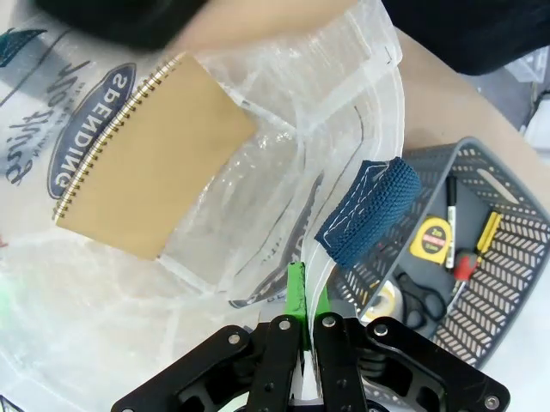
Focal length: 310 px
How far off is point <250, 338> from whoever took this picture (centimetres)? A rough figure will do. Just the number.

10

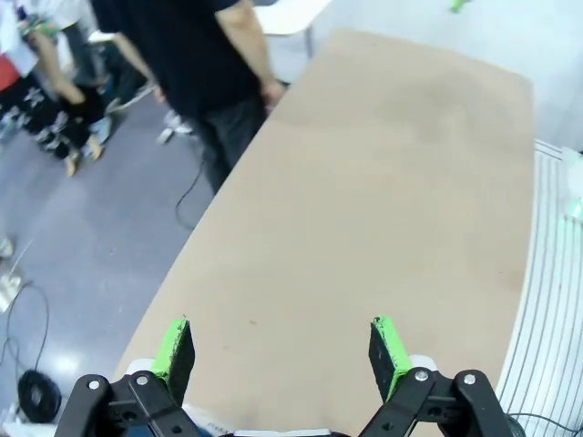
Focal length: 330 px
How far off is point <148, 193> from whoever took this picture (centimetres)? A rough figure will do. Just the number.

183

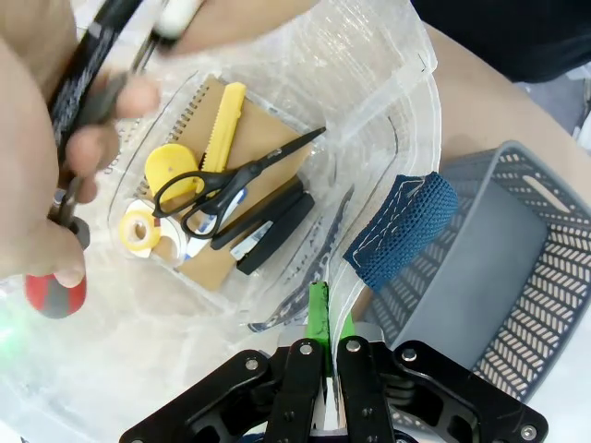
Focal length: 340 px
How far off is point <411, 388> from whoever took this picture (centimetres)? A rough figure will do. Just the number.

9

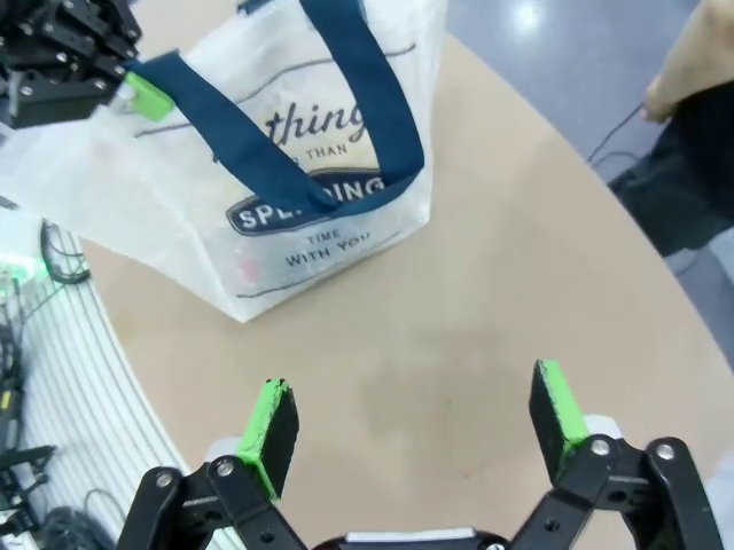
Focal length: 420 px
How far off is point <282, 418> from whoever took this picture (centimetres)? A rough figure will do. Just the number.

11

